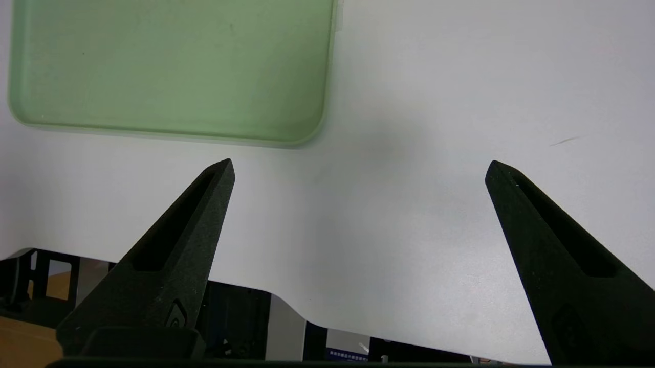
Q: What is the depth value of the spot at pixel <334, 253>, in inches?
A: 12.2
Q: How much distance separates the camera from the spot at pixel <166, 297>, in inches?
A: 2.8
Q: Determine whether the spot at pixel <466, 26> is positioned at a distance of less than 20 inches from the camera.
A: Yes
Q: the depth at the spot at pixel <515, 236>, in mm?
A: 100
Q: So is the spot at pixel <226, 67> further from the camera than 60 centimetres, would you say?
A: No
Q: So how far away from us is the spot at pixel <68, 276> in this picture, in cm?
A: 50.0
